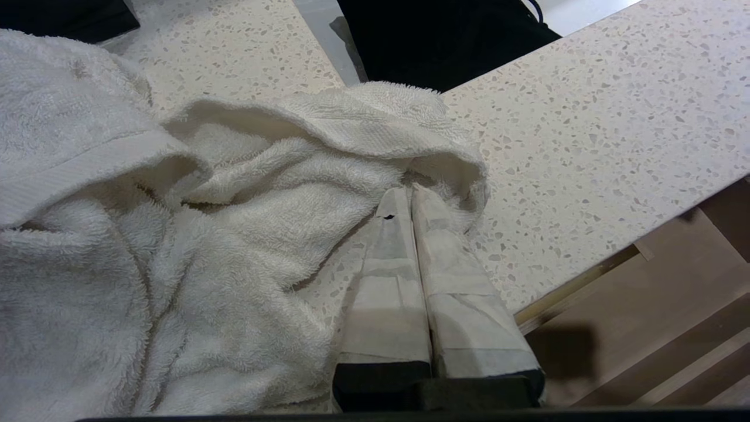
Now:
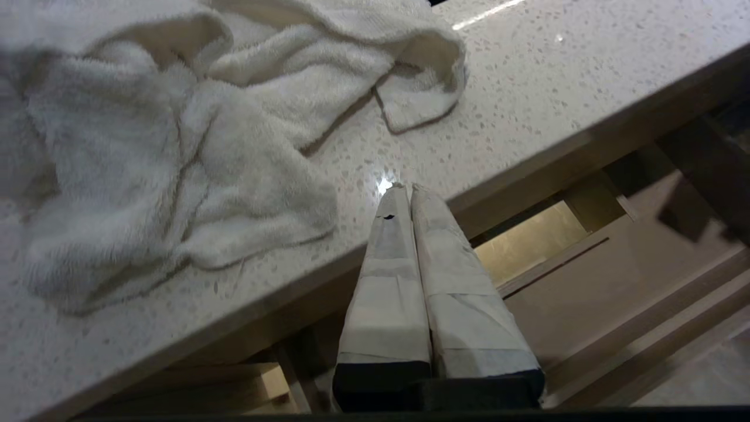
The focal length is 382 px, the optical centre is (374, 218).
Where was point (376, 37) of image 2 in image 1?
[381, 153]
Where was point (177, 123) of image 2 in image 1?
[146, 274]
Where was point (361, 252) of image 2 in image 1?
hidden
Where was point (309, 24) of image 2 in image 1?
[302, 139]
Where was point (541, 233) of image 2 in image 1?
hidden
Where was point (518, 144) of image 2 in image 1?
[545, 272]
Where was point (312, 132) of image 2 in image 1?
[307, 267]
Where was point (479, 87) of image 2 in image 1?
[498, 197]
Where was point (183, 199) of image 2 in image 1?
[154, 360]
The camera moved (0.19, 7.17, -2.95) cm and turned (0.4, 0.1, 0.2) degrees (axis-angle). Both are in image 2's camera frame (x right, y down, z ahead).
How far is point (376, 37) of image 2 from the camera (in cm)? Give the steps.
In image 1: (381, 153)
Lens distortion: small
Corrected for the turn = (381, 153) rotated by (-0.4, -0.1, -0.2) degrees = (380, 156)
Disparity in y = 156 - 37 = 119 px
Pixels from centre = 156 - 218 = -62 px
Depth = (focal length * move down - pixels from centre * move ahead) / disparity = (382 * 7.17 - (-62) * (-2.95)) / 119 = (2738.94 - 182.9) / 119 = 2556.04 / 119 = 21.5 cm
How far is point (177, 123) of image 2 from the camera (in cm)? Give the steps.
In image 1: (146, 274)
Lens distortion: small
Corrected for the turn = (146, 274) rotated by (-0.4, -0.1, -0.2) degrees = (145, 278)
Disparity in y = 278 - 123 = 155 px
Pixels from centre = 278 - 218 = 60 px
Depth = (focal length * move down - pixels from centre * move ahead) / disparity = (382 * 7.17 - 60 * (-2.95)) / 155 = (2738.94 - (-177)) / 155 = 2915.94 / 155 = 18.8 cm
